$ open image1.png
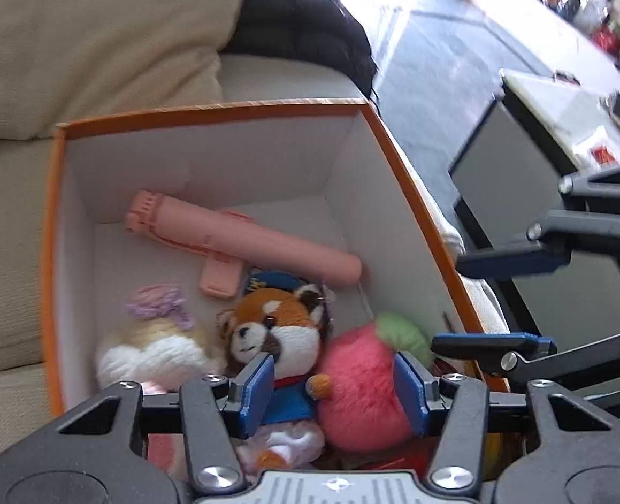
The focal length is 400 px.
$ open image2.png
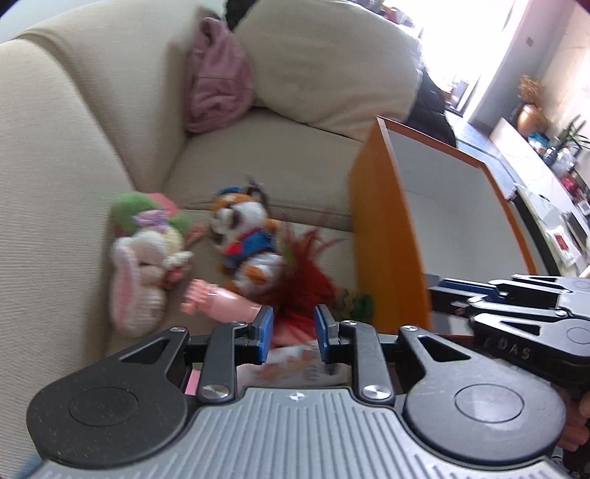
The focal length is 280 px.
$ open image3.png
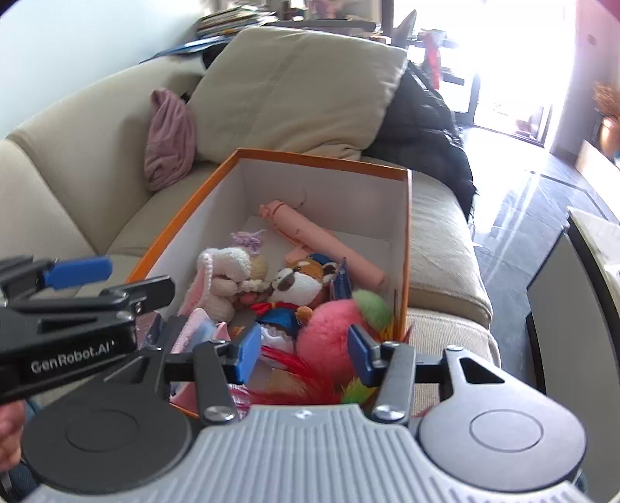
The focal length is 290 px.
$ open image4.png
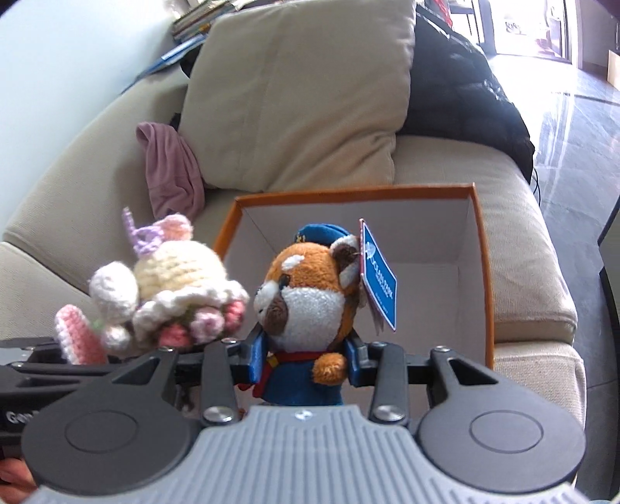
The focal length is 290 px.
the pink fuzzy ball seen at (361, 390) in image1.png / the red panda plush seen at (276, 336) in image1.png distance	0.061 m
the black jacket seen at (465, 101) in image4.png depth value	0.356 m
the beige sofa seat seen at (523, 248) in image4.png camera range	0.277 m
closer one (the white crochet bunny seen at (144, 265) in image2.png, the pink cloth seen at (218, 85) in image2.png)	the white crochet bunny
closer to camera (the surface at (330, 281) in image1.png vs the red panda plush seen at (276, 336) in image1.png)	the red panda plush seen at (276, 336) in image1.png
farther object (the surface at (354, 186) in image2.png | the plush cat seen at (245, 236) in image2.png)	the surface at (354, 186) in image2.png
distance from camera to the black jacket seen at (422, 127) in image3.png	0.524 m
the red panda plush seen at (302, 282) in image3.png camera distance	0.273 m
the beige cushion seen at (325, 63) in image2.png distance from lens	0.456 m
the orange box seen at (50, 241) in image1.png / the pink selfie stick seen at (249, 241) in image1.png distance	0.149 m
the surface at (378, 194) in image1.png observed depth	0.295 m
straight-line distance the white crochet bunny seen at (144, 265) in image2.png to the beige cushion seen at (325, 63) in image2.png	0.490 m
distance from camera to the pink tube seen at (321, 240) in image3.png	0.348 m
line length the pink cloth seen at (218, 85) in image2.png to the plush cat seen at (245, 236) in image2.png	0.310 m
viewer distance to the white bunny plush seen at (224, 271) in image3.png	0.274 m
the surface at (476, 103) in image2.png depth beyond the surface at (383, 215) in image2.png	1.851 m
